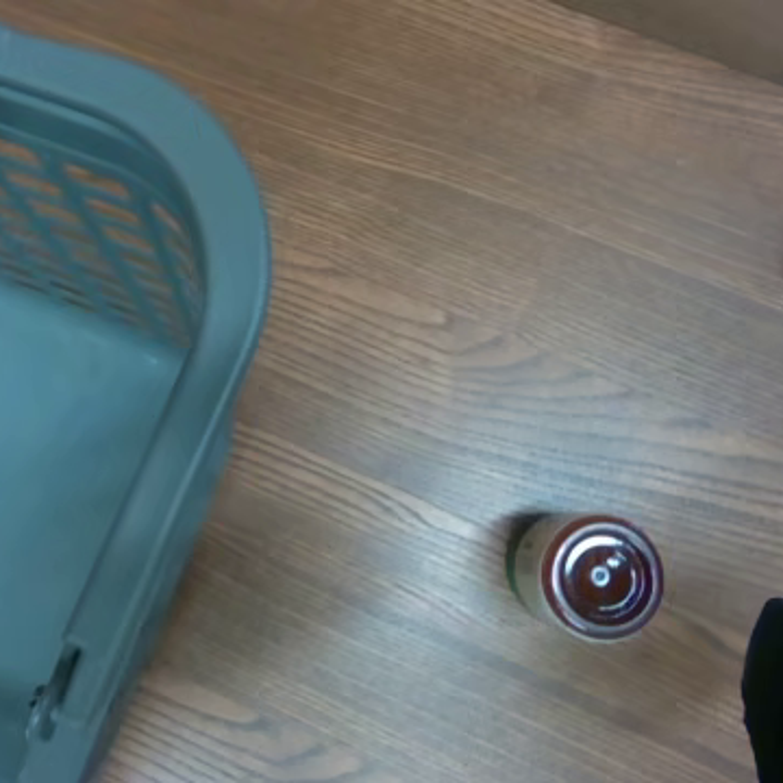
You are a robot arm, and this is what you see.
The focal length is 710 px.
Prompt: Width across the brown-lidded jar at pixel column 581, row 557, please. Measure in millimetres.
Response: 79 millimetres

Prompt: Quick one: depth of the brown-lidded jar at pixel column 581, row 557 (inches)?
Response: 14.4 inches

